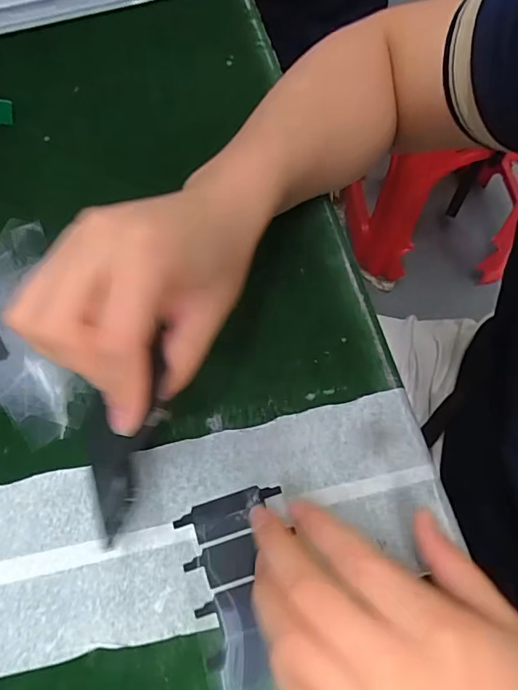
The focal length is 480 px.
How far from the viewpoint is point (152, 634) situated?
0.22 metres

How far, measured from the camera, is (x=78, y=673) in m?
0.21

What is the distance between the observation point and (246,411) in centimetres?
26.3

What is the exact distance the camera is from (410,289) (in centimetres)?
121.0

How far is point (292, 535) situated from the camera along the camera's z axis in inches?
7.74

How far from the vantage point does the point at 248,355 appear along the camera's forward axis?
0.28m

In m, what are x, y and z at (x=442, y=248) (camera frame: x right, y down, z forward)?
(0.427, -0.221, 1.133)

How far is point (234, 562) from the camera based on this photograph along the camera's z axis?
229mm

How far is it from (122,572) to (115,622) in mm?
22

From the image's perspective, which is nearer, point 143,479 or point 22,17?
point 143,479

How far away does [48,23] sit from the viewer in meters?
0.42

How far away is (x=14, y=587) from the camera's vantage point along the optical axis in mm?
227

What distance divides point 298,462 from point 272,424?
25 millimetres

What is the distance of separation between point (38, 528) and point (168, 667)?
0.09 metres

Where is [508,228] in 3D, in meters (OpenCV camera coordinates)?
(0.505, -0.233, 0.990)

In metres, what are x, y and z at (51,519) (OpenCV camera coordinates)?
(-0.108, 0.092, 0.242)

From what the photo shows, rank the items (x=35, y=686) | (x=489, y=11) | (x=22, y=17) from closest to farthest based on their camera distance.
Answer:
(x=35, y=686), (x=489, y=11), (x=22, y=17)

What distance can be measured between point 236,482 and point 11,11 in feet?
1.41

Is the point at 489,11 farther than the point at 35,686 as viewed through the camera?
Yes

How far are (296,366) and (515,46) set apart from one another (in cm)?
19.1

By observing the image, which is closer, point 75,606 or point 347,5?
point 75,606

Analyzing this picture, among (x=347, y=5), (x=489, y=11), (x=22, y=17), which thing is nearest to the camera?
(x=489, y=11)

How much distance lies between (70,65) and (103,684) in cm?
43.3
